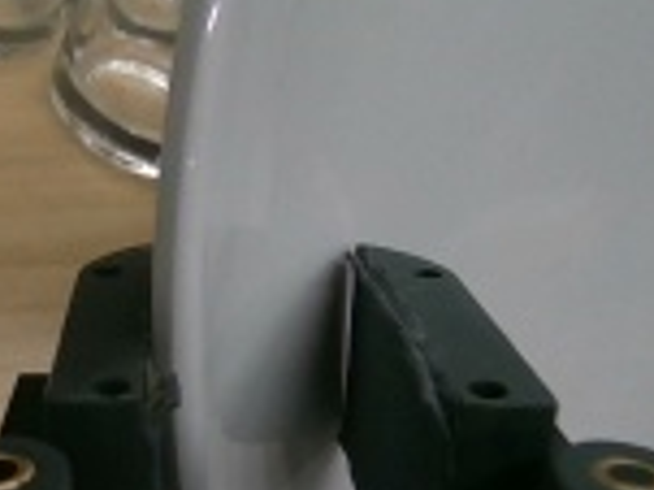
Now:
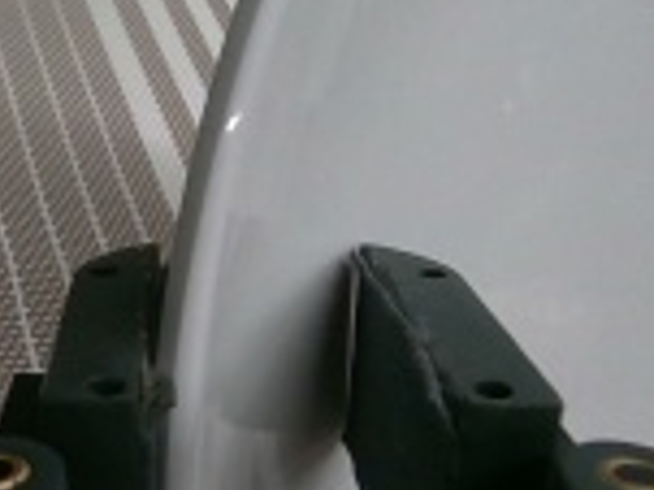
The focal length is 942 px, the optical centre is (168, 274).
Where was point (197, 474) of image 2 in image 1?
moved
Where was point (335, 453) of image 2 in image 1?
moved
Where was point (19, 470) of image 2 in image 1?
on the gripper
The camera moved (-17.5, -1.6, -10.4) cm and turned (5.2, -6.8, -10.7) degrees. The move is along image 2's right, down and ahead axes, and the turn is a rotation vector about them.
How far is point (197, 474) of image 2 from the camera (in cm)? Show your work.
In image 1: it moved, so can't triangulate
Depth ≈ 8.4 cm
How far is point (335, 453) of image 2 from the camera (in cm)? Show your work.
In image 1: it moved, so can't triangulate
Depth ≈ 10.1 cm
